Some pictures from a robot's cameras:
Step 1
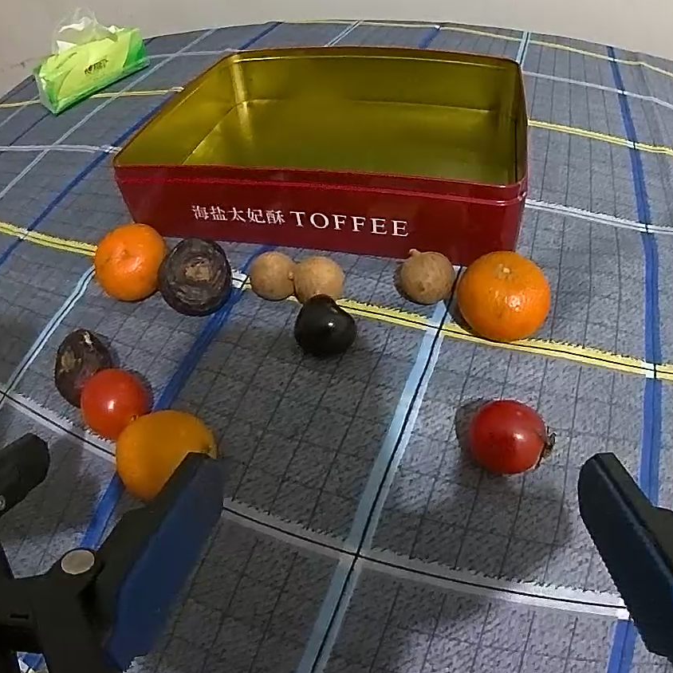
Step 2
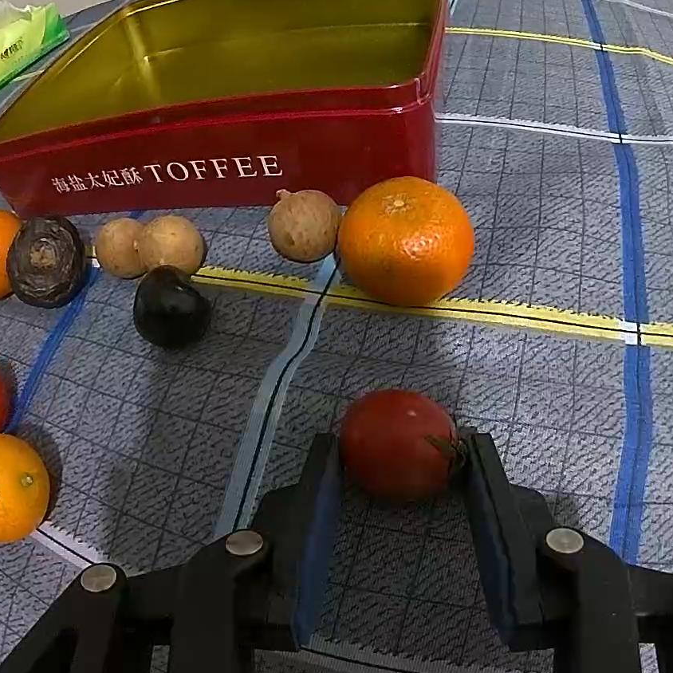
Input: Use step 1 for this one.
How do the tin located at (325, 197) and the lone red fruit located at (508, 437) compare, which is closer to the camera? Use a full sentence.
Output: Of the two, the tin located at (325, 197) and the lone red fruit located at (508, 437), the one nearest the camera is the lone red fruit.
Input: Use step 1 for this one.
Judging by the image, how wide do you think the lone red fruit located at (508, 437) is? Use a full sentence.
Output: The lone red fruit located at (508, 437) measures 2.9 cm across.
